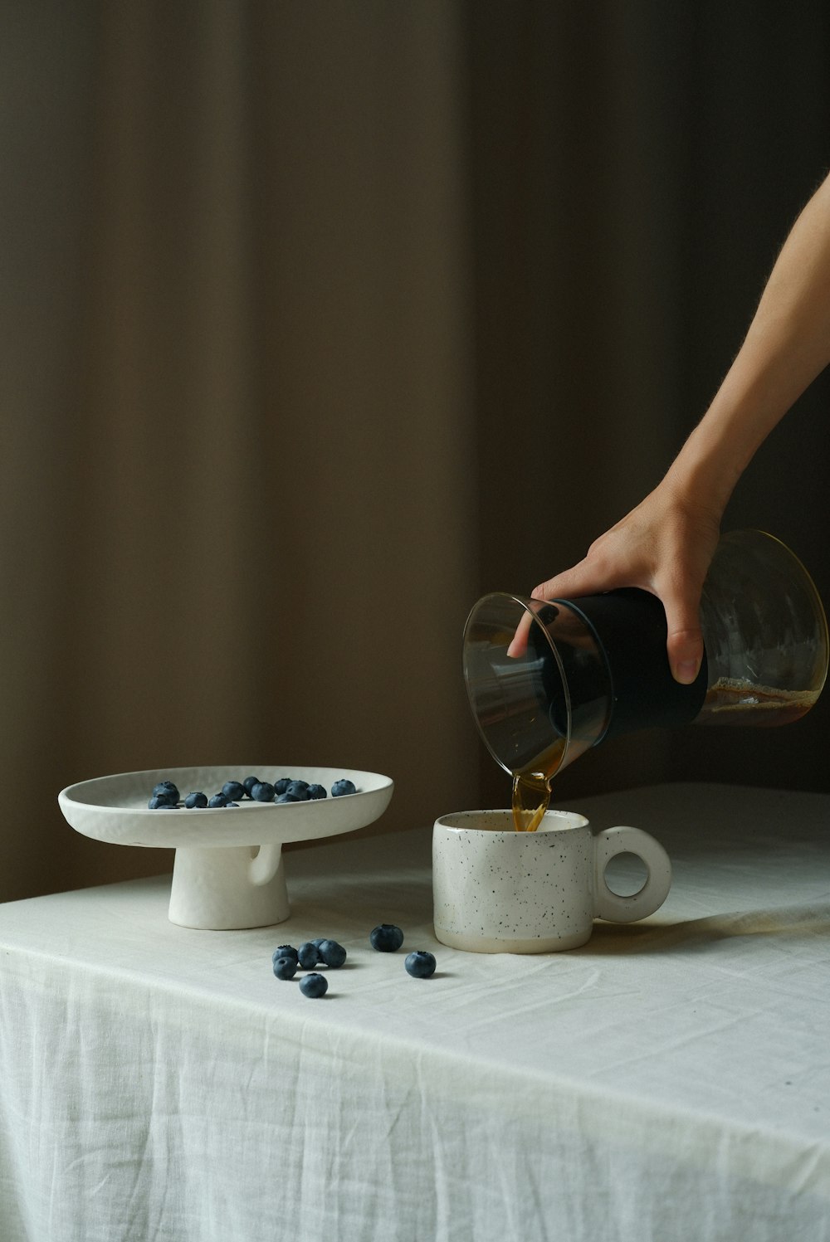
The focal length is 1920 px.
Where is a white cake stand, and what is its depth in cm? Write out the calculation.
Position in the image: (224, 836)
Edges: (67, 821), (373, 821)
Span in pixels = 373 − 67 = 306 px
True span ≈ 17.0 cm
Depth = focal length × true span / span in pixels = 1920 × 17.0 / 306 = 106.7 cm
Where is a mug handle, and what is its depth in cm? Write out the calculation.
Position in the image: (652, 874)
Edges: (629, 827), (630, 922)
Span in pixels = √((630 − 629)² + (922 − 827)²) = 95 px
True span ≈ 5.2 cm
Depth = focal length × true span / span in pixels = 1920 × 5.2 / 95 = 105.1 cm
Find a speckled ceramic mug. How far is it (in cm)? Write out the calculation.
Position in the image: (534, 881)
Edges: (432, 886), (669, 876)
Span in pixels = √((669 − 432)² + (886 − 876)²) = 237 px
True span ≈ 12.6 cm
Depth = focal length × true span / span in pixels = 1920 × 12.6 / 237 = 102.1 cm
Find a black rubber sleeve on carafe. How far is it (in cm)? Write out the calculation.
Position in the image: (639, 662)
Edges: (607, 591), (669, 727)
Span in pixels = √((669 − 607)² + (727 − 591)²) = 149 px
True span ≈ 8.0 cm
Depth = focal length × true span / span in pixels = 1920 × 8.0 / 149 = 103.1 cm
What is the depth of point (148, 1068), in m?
0.952
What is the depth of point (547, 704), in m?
1.095
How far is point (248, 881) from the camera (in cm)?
107.4
